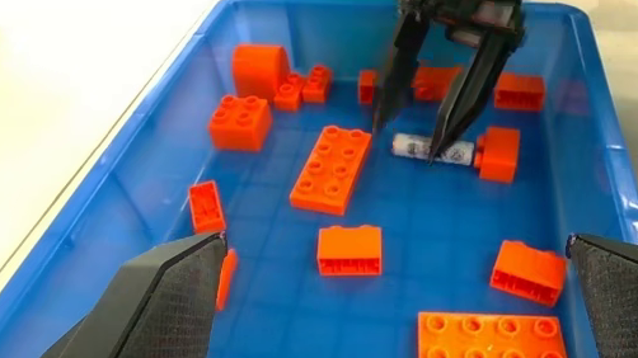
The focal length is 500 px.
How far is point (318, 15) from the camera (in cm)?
33.1
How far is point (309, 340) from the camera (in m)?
0.223
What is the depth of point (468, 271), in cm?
24.3
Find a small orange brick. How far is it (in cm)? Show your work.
Pixel: (496, 154)
Opposite edges: (476, 152), (518, 156)
Size in the image = √((518 - 476)² + (156 - 152)²) = 42 px
Actual size ≈ 2.3 cm
Distance = focal length × actual size / size in the image = 500 × 2.3 / 42 = 27.4 cm
